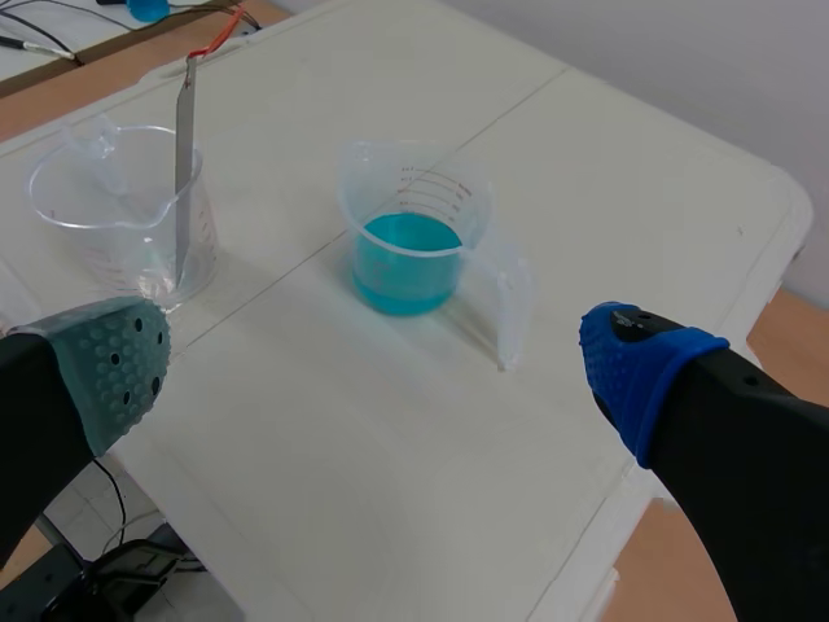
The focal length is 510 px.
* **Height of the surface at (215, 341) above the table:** 0 cm
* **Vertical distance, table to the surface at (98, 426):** 21 cm
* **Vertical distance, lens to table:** 30 cm
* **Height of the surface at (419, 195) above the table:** 5 cm
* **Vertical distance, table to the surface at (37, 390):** 23 cm
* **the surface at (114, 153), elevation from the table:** 8 cm
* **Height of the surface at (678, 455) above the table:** 22 cm
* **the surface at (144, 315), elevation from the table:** 22 cm
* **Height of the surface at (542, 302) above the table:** 0 cm
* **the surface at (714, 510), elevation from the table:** 23 cm
